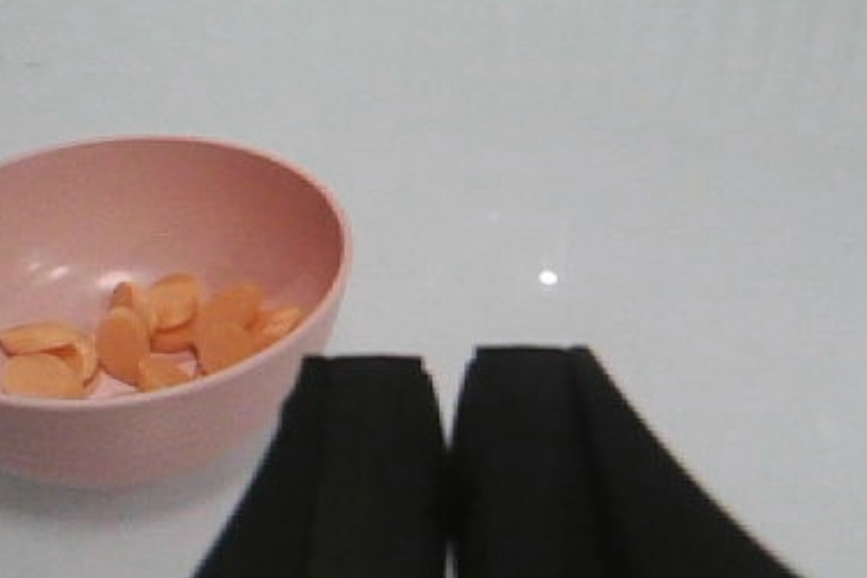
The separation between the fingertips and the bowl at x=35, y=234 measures 0.291 metres.
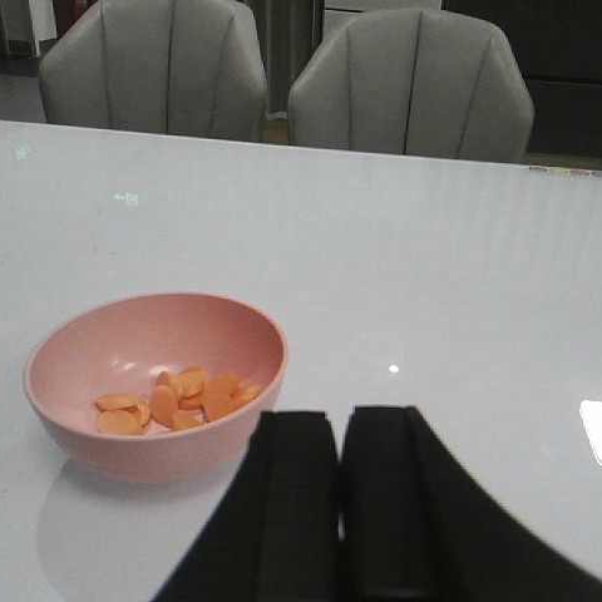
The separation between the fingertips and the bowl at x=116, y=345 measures 0.291 metres.
